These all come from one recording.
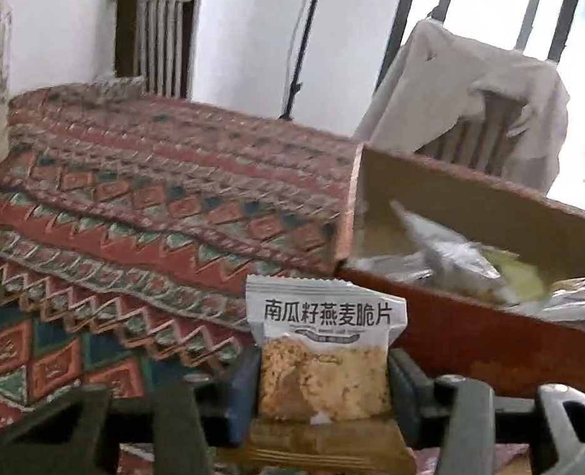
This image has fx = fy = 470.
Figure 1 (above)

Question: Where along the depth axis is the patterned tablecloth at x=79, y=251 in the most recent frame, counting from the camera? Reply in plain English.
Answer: Roughly 12.1 inches from the viewpoint.

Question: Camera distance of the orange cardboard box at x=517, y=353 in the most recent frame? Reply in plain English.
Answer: Estimated at 9.1 inches.

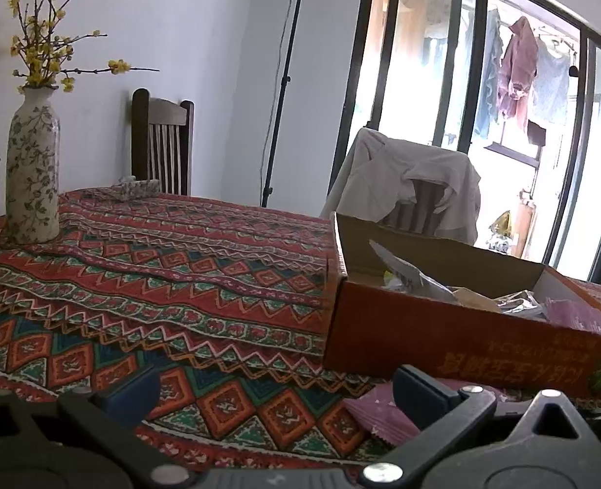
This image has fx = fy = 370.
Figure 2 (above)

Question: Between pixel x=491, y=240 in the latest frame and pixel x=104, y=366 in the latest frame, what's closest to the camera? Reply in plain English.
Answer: Pretty sure it's pixel x=104, y=366 in the latest frame.

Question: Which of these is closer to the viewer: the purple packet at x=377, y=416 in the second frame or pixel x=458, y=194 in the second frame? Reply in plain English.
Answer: The purple packet at x=377, y=416 in the second frame is nearer.

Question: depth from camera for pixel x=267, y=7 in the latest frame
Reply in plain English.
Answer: That's 67.3 inches.

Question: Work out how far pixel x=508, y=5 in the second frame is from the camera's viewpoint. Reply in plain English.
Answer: The depth is 86.6 inches.

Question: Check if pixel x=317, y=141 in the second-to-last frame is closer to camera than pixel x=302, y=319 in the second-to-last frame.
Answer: No.

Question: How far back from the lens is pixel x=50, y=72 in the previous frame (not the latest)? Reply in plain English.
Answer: I'd estimate 25.3 inches.

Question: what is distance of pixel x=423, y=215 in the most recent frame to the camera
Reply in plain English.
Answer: The camera is 49.8 inches from pixel x=423, y=215 in the most recent frame.

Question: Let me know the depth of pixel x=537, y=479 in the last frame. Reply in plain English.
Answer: Depth: 1.8 inches.

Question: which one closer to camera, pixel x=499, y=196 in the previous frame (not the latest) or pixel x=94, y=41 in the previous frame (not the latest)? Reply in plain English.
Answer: It looks like pixel x=499, y=196 in the previous frame (not the latest) is nearer.

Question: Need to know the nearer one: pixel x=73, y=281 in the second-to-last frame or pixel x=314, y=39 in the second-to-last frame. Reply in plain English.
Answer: Closer: pixel x=73, y=281 in the second-to-last frame

